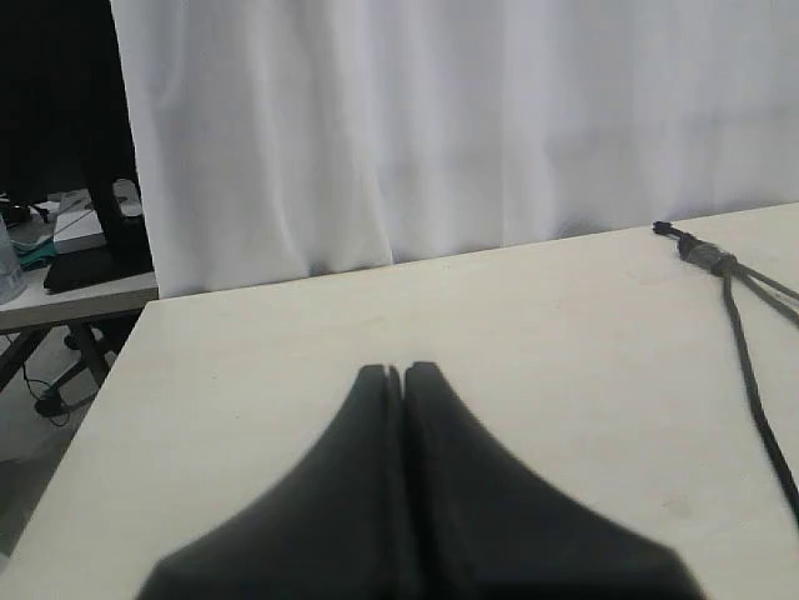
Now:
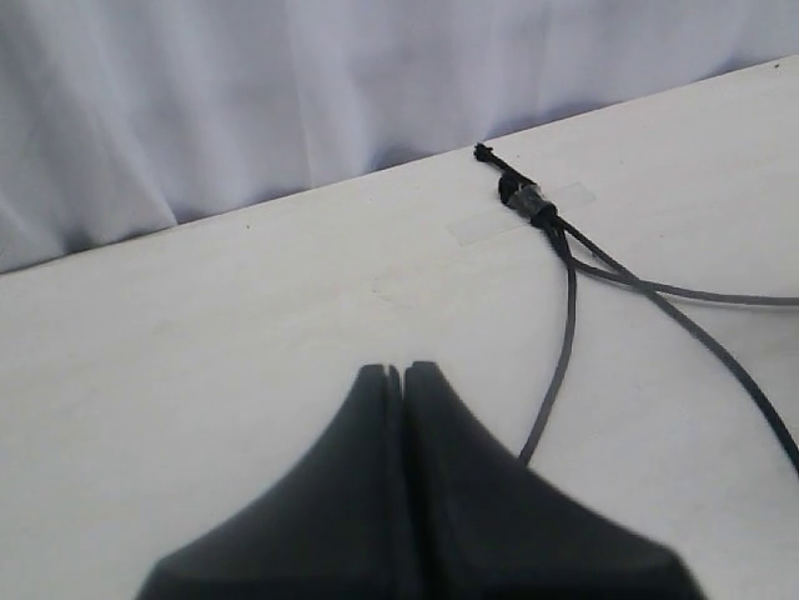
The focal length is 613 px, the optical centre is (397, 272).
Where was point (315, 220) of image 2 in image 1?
[506, 265]
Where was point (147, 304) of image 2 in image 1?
[368, 306]
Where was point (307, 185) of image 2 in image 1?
[500, 244]
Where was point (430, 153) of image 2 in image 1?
[611, 228]
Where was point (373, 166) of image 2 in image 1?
[558, 235]
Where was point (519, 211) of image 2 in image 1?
[699, 264]
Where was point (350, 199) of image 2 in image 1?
[537, 254]
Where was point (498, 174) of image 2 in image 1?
[677, 240]
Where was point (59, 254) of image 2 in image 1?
[304, 275]
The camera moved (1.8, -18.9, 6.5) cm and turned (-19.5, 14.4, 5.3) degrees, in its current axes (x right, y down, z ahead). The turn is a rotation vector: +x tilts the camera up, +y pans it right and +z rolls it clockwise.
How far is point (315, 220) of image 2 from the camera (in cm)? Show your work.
In image 1: (506, 265)
Lens distortion: small
Without the rotation = (506, 265) rotated by (19.5, -14.4, -5.3) degrees = (340, 44)
Disparity in y = 44 − 220 = -176 px
Pixels from centre = 44 − 272 = -228 px
Depth = (focal length × move down − pixels from centre × move ahead) / disparity = (613 × (-18.9) − (-228) × 6.5) / (-176) = (-11585.7 − (-1482)) / (-176) = -10103.7 / (-176) = 57.4 cm
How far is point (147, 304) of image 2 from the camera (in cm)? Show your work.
In image 1: (368, 306)
Lens distortion: small
Without the rotation = (368, 306) rotated by (19.5, -14.4, -5.3) degrees = (196, 99)
Disparity in y = 99 − 304 = -205 px
Pixels from centre = 99 − 272 = -173 px
Depth = (focal length × move down − pixels from centre × move ahead) / disparity = (613 × (-18.9) − (-173) × 6.5) / (-205) = (-11585.7 − (-1124.5)) / (-205) = -10461.2 / (-205) = 51.0 cm
